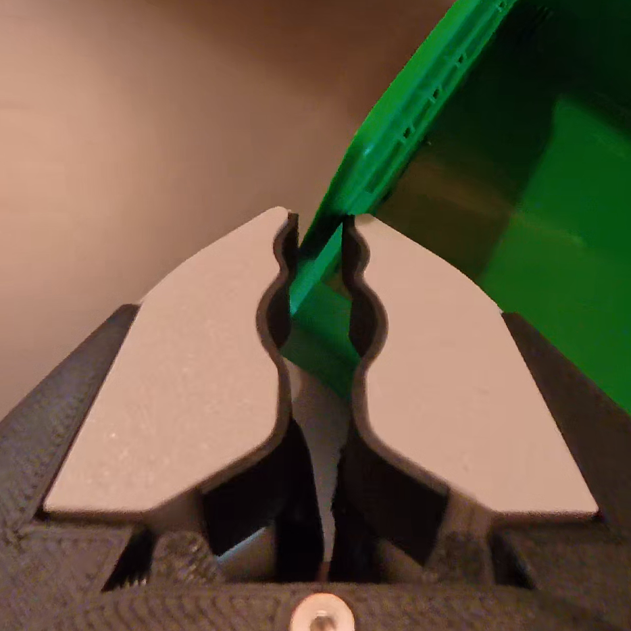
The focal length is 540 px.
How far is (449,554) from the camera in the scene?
62mm

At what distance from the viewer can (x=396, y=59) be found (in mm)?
284

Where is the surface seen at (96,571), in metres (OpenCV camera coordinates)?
(-0.023, 0.027, 0.062)

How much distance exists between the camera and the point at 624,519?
0.217 ft

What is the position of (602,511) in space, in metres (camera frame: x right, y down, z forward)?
(0.034, 0.023, 0.067)

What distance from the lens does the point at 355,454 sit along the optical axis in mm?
83

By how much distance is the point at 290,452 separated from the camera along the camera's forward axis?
0.18 metres

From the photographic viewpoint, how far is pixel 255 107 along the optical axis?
9.41 inches

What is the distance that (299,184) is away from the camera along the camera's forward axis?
0.23 meters

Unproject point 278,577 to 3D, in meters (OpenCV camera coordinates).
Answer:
(-0.011, 0.075, 0.170)

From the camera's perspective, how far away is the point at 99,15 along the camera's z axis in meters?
0.23

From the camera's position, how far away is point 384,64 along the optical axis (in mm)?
280
